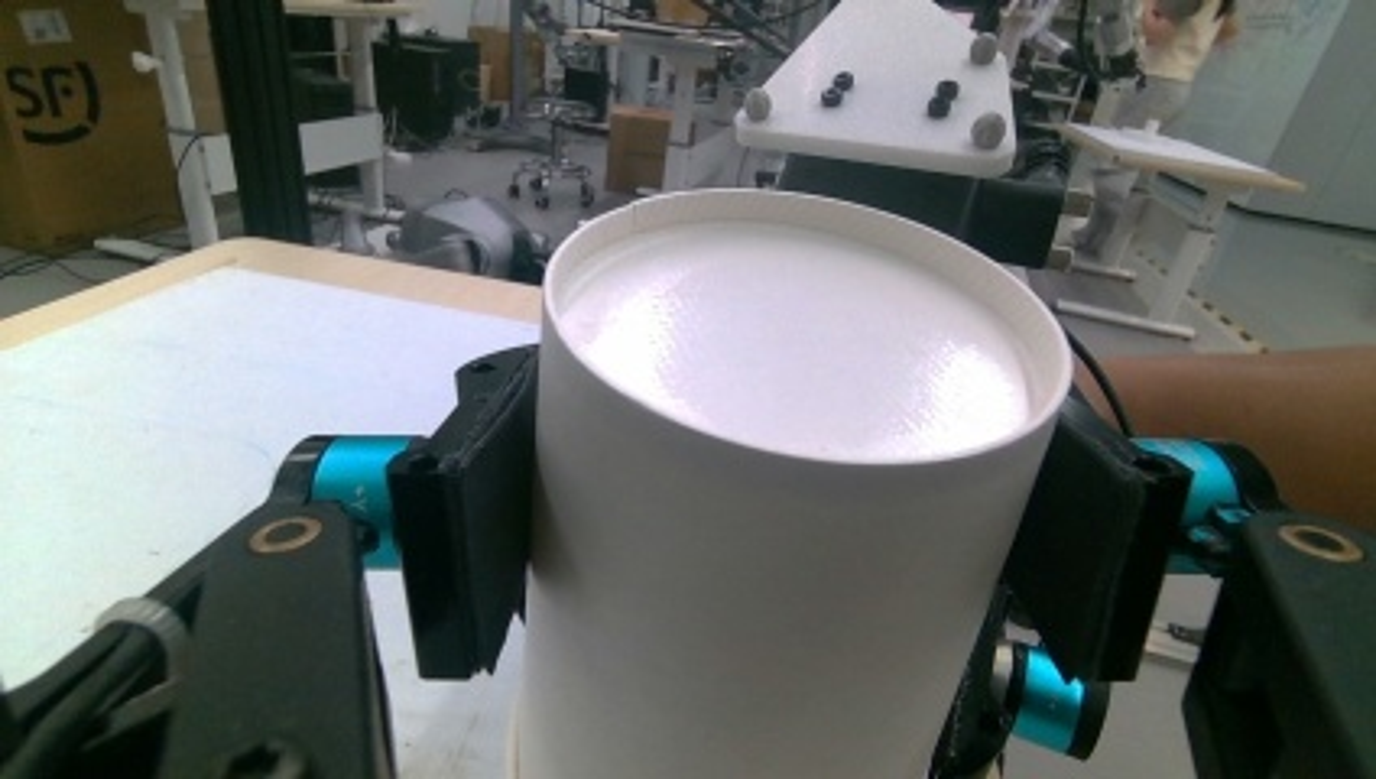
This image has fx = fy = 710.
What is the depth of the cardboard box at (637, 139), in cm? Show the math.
Physical size ≈ 36.6 cm
Opposite edges: (633, 189), (641, 108)
Apparent size = sqrt((641 - 633)^2 + (189 - 108)^2) = 81 px
Distance from the camera = focal length * physical size / apparent size = 710 * 36.6 / 81 = 320.8 cm
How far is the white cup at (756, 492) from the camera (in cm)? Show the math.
Physical size ≈ 5.5 cm
Opposite edges: (539, 477), (1021, 511)
Apparent size = sqrt((1021 - 539)^2 + (511 - 477)^2) = 483 px
Distance from the camera = focal length * physical size / apparent size = 710 * 5.5 / 483 = 8.1 cm
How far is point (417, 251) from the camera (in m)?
1.887
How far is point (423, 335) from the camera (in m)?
0.465
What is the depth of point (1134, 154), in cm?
250.1
